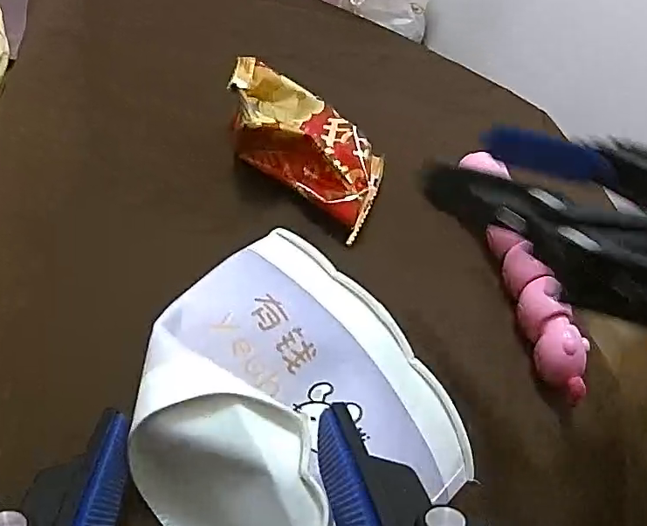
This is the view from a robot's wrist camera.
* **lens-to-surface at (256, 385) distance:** 5.1 inches
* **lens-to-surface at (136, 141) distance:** 8.2 inches
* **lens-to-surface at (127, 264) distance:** 6.5 inches
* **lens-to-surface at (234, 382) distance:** 4.8 inches
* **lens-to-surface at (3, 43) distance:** 8.3 inches
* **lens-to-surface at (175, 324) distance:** 5.2 inches
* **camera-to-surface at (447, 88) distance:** 17.8 inches
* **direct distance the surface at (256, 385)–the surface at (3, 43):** 8.2 inches
